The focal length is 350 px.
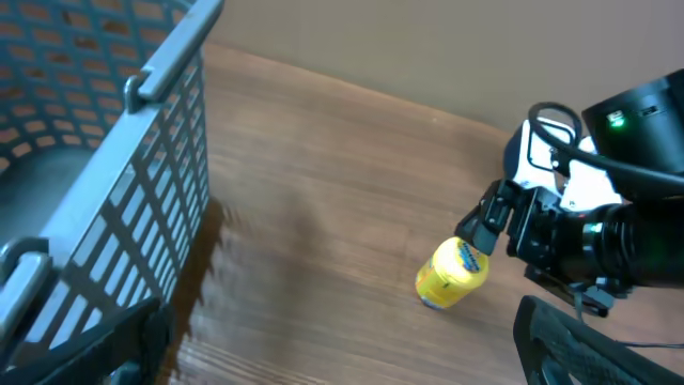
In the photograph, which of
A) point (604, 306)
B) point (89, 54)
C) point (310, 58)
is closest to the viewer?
point (604, 306)

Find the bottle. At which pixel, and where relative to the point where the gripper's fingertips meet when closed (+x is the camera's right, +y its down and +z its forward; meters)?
(452, 272), offset (0.116, 0.048, 0.266)

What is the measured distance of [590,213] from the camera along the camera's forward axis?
0.827ft

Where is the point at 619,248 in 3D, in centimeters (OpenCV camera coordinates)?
(18.0, 3.6, 22.3)

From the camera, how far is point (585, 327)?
7.3 centimetres

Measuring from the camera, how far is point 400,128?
2.012ft

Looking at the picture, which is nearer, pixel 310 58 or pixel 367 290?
pixel 367 290

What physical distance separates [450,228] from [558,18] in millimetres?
349

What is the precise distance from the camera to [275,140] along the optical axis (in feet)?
1.80

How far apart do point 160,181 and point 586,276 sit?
1.039 ft

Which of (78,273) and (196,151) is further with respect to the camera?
(196,151)

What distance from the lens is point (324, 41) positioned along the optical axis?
62.5 centimetres

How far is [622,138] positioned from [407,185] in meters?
0.34

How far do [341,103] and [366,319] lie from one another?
381 mm

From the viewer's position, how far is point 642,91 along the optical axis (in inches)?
7.59

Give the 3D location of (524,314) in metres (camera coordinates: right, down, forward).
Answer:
(0.048, 0.032, 0.090)

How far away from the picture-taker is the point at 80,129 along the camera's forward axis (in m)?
0.42

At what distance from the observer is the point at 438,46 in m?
0.58
